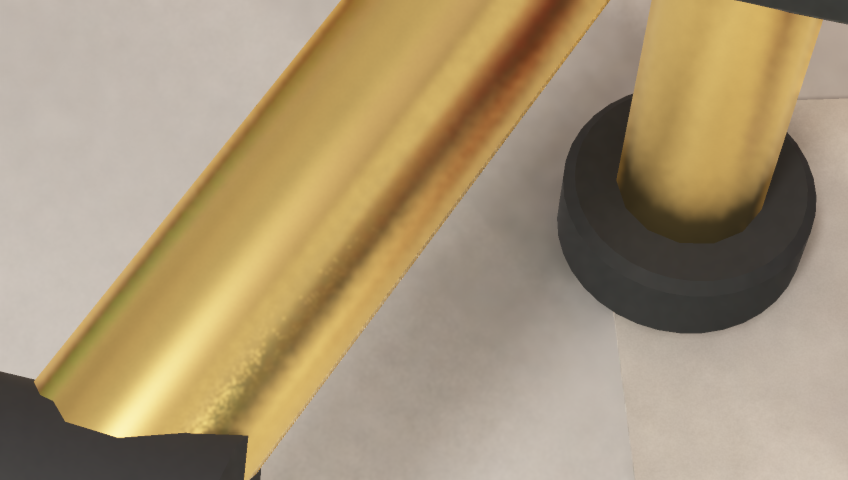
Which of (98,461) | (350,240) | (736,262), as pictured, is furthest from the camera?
(736,262)

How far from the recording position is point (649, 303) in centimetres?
65.7

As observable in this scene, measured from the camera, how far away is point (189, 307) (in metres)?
0.412

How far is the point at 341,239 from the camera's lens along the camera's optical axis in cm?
42.2

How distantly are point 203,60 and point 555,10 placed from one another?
0.316 meters

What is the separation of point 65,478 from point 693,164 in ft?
0.951

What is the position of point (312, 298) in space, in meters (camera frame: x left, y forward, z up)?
(0.026, 0.420, -0.014)

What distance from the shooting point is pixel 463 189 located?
448mm

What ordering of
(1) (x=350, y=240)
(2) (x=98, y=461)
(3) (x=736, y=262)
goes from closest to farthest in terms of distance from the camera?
1. (2) (x=98, y=461)
2. (1) (x=350, y=240)
3. (3) (x=736, y=262)

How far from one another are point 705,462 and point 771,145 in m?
0.118

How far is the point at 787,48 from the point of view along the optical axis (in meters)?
0.563

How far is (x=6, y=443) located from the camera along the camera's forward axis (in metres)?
0.395

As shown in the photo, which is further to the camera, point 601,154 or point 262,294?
point 601,154

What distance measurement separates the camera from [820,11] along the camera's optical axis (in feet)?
1.727

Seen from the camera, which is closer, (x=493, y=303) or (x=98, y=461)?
(x=98, y=461)

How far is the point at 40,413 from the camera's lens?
15.93 inches

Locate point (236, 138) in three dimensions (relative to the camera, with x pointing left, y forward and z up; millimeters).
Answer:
(46, 440, 25)

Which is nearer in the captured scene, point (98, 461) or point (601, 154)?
point (98, 461)

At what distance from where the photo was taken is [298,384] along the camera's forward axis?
424 millimetres

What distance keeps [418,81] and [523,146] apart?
0.955 feet

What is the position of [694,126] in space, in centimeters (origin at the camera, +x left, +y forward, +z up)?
(-8.9, 59.7, 3.8)

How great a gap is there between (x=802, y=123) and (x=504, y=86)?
1.025 ft

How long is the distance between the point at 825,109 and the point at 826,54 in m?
0.030
